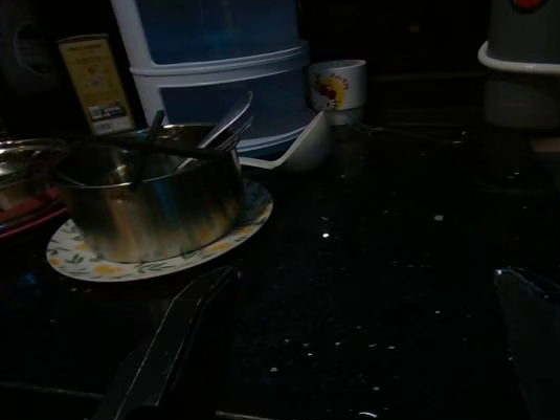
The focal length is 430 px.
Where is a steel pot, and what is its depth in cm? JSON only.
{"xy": [169, 217], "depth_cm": 31.3}
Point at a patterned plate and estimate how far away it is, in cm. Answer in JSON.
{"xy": [70, 257], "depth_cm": 33.8}
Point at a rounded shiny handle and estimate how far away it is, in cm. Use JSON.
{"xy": [510, 66], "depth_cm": 49.1}
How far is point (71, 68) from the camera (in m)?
0.61
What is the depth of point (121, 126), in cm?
65.7
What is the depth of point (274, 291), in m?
0.29
